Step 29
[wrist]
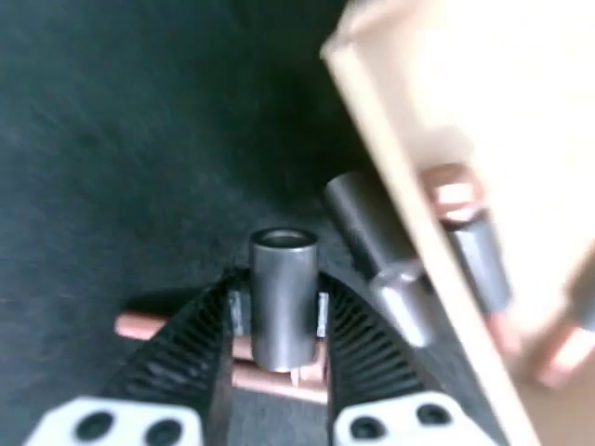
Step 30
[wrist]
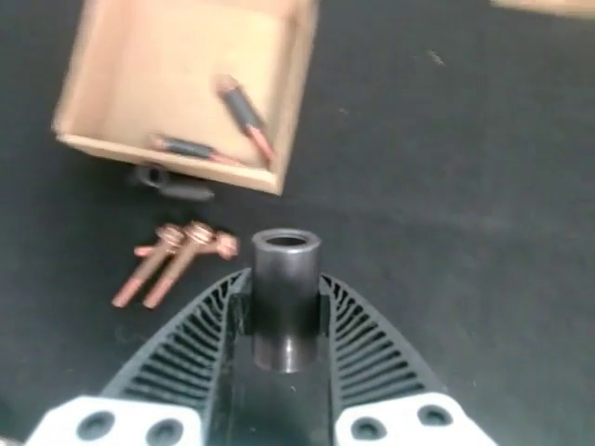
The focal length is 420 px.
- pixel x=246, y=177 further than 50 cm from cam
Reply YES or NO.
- NO
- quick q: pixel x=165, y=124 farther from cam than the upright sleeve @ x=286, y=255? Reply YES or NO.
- YES
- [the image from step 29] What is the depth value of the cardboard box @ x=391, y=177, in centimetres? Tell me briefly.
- 11.1 cm from the camera.
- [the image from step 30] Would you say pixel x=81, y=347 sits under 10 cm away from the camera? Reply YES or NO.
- NO
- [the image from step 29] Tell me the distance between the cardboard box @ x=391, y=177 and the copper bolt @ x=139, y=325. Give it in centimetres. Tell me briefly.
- Looks like 10.8 cm.
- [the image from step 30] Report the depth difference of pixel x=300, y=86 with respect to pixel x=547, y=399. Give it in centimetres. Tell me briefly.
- Roughly 4.9 cm.
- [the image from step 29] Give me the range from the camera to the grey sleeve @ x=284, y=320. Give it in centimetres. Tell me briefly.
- The grey sleeve @ x=284, y=320 sits about 11.8 cm away.
